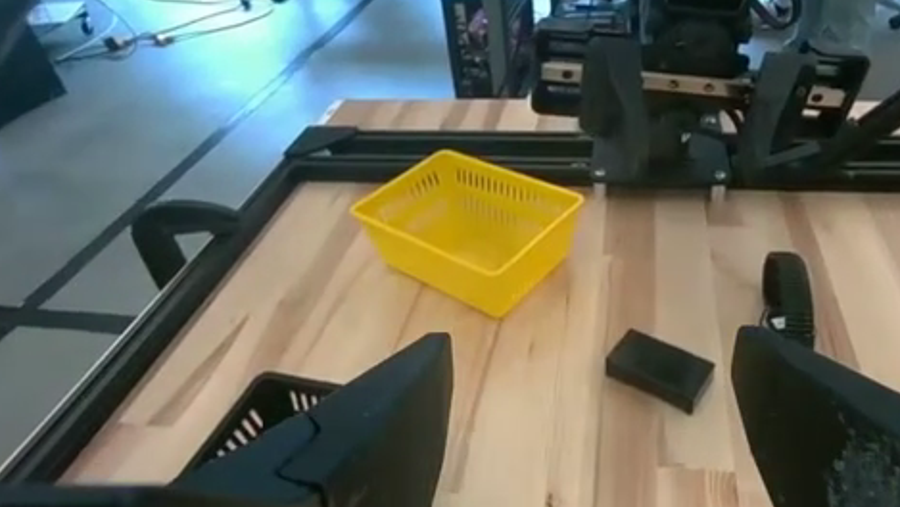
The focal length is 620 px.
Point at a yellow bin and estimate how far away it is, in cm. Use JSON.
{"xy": [469, 223], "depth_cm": 56.0}
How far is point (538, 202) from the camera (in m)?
0.513
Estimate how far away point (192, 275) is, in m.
0.505
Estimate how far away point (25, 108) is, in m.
3.002
